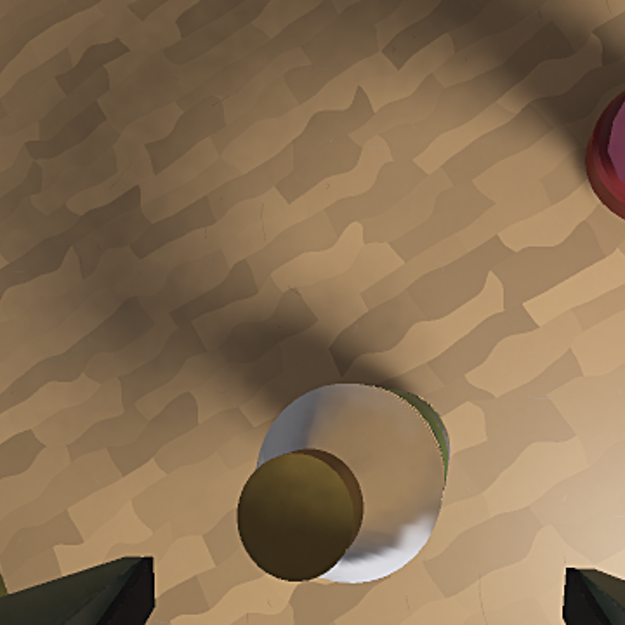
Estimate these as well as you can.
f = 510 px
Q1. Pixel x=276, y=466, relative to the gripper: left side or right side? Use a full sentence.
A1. Horizontally, pixel x=276, y=466 is offset from the gripper to the left.

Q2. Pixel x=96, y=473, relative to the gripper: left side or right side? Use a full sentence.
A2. Horizontally, pixel x=96, y=473 is offset from the gripper to the left.

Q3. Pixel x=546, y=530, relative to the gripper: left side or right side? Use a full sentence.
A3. Horizontally, pixel x=546, y=530 is offset from the gripper to the right.

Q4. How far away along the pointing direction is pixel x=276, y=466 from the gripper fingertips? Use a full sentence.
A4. Along where the gripper points, the separation between its tips and pixel x=276, y=466 is 0.7cm.

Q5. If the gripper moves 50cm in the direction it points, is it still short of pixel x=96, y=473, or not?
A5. No.

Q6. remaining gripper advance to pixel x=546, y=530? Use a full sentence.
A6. To be level with pixel x=546, y=530, the gripper must still advance 15.9cm.

